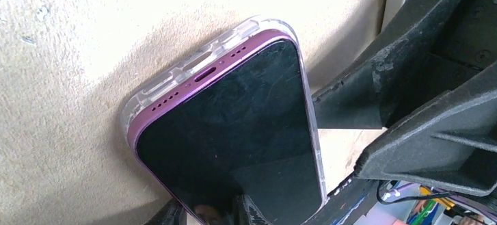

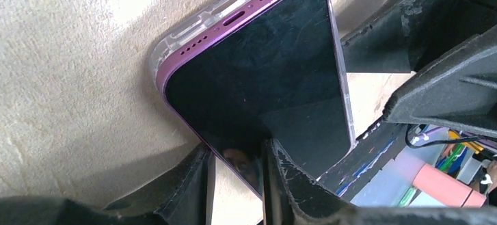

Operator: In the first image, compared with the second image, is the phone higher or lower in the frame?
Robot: Lower
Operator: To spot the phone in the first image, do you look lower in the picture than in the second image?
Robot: Yes
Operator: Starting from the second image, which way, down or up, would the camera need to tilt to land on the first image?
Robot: Up
